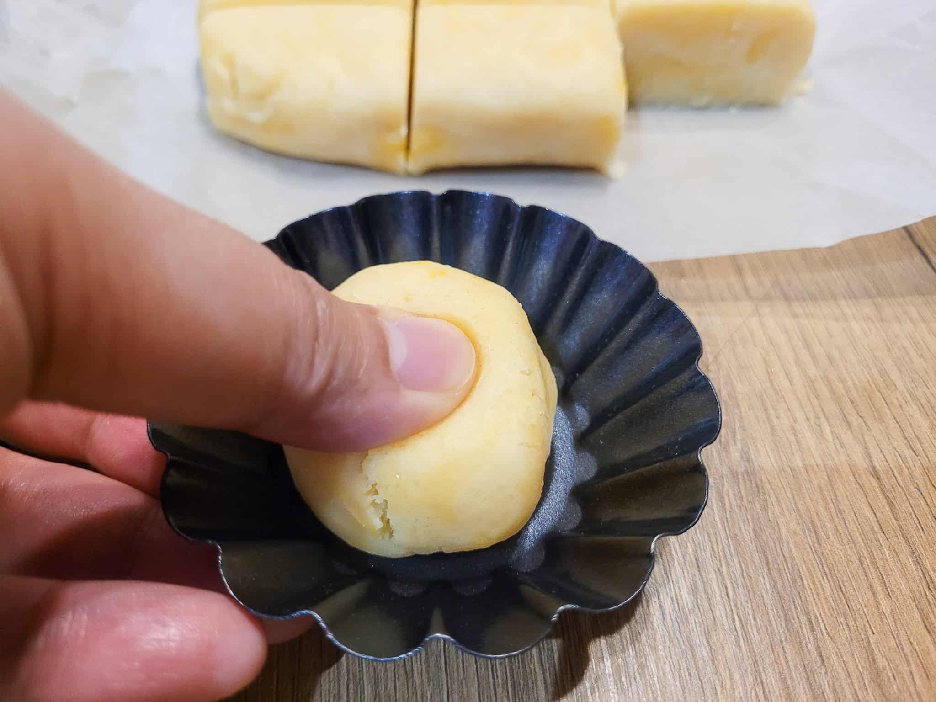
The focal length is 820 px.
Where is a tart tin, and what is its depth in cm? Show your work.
Pixel: (589, 458)
Opposite edges: (228, 589), (687, 322)
Size in pixels = √((687 - 228)² + (589 - 322)²) = 531 px
True size ≈ 7.8 cm
Distance = focal length · true size / size in pixels = 820 · 7.8 / 531 = 12.0 cm
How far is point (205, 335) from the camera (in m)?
0.084
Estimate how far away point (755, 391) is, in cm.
14.9
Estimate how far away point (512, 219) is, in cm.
14.5
